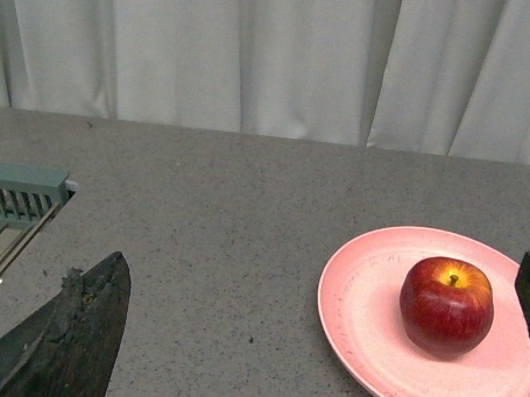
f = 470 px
Input: How far in front of the tool tip does the plate located at [487, 391] sit along the tool axis, ignoring sideways offset? I need it in m.
Output: 0.163
Input: how do i move the hand so it points straight at the plate located at [487, 391], left/right and up/down
I need it in m.
Output: right 0.164, then down 0.272
Input: how far ahead along the gripper direction is the apple
I need it in m.
Output: 0.200
Input: Please tell me if, in the camera image, the end effector must shift up or down to be aimed at the apple.
Output: down
Input: left or right for the apple
Output: right
